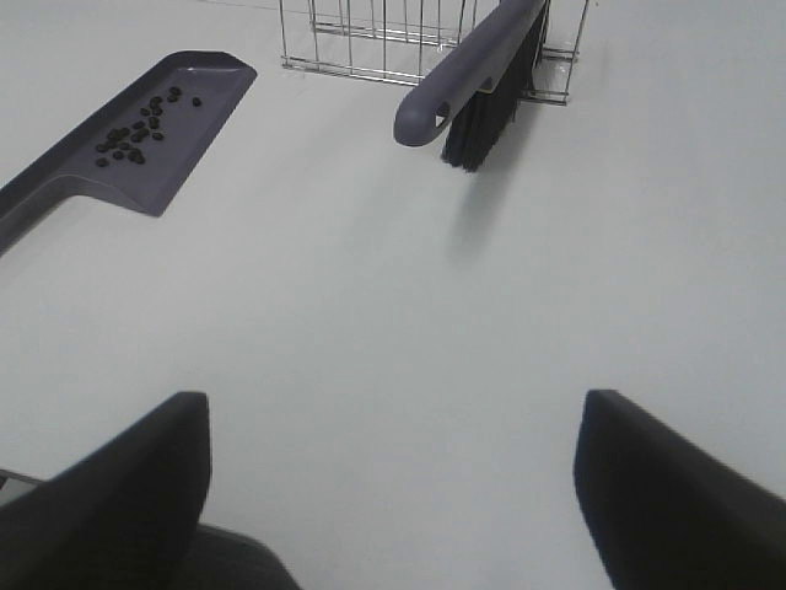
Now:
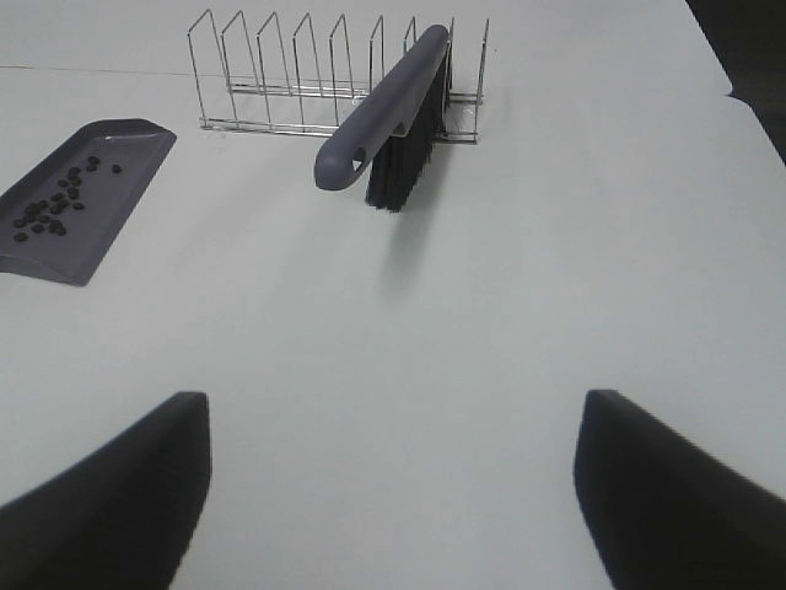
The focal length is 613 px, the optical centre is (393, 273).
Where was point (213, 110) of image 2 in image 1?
[295, 48]
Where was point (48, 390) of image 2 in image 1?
[118, 315]
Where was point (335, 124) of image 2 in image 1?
[418, 73]
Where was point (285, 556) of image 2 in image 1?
[329, 507]
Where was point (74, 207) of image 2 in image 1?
[153, 136]
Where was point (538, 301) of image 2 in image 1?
[614, 282]
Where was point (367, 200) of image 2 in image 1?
[443, 157]
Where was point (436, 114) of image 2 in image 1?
[526, 70]
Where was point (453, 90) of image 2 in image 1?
[547, 44]
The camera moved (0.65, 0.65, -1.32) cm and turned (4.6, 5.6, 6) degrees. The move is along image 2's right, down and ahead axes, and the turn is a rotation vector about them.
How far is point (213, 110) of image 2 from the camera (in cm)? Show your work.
Match in image 1: (295, 48)
Lens distortion: small
With the camera's turn undone = (295, 48) rotated by (-4.6, -5.6, -6) degrees = (215, 112)
Disparity in x = 215 - 213 = 2 px, too small to triangulate
Depth by eye ≈ 69.8 cm
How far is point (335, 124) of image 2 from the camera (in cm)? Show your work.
Match in image 1: (418, 73)
Lens distortion: small
With the camera's turn undone = (418, 73) rotated by (-4.6, -5.6, -6) degrees = (340, 127)
Disparity in x = 340 - 335 = 5 px, too small to triangulate
Depth by eye ≈ 67.5 cm
